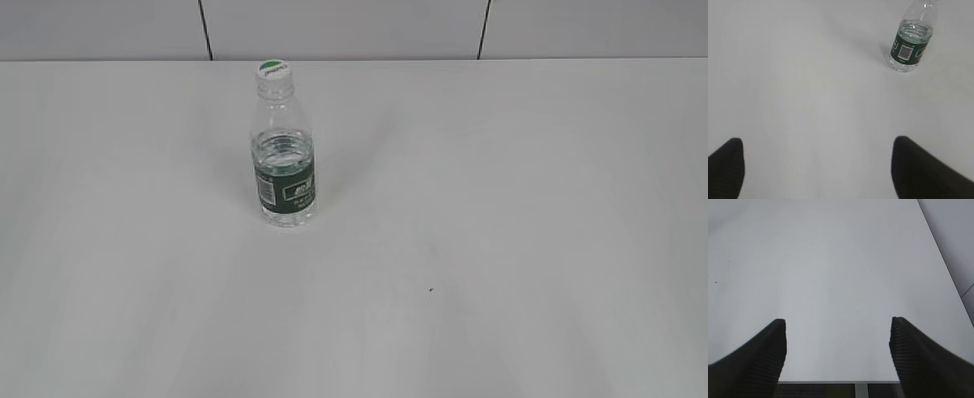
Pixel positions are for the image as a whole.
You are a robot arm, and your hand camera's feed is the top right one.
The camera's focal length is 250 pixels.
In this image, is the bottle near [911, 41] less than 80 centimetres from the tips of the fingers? yep
